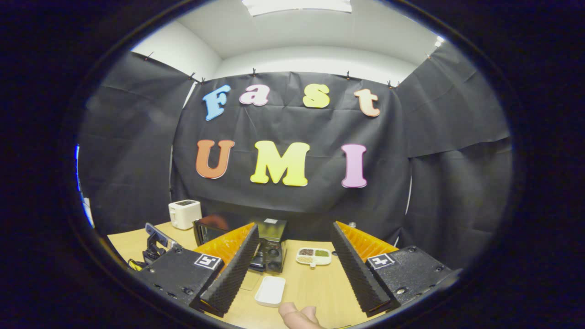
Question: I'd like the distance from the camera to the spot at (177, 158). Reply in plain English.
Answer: Measured from the camera, the spot at (177, 158) is 953 millimetres away.

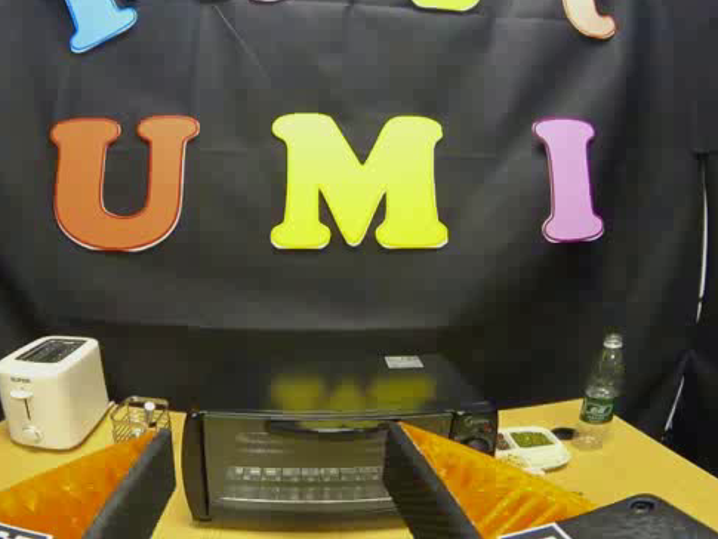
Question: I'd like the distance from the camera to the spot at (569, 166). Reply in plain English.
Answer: Measured from the camera, the spot at (569, 166) is 873 millimetres away.

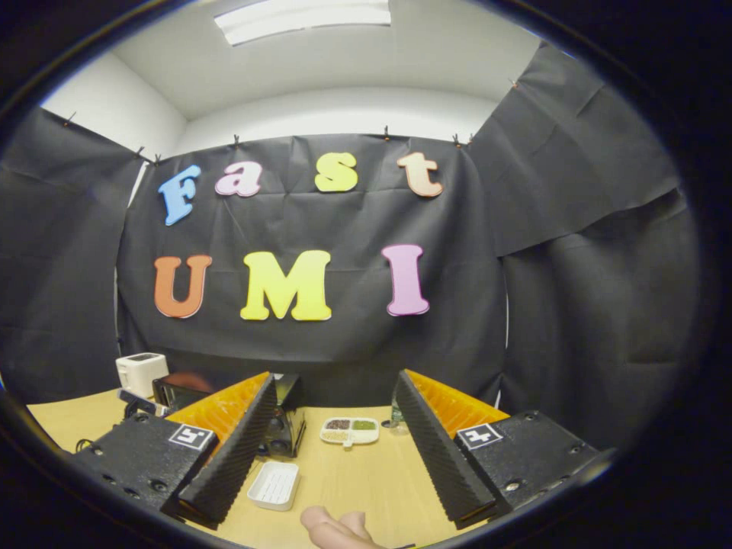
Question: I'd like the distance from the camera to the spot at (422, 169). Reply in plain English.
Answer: Measured from the camera, the spot at (422, 169) is 1107 millimetres away.

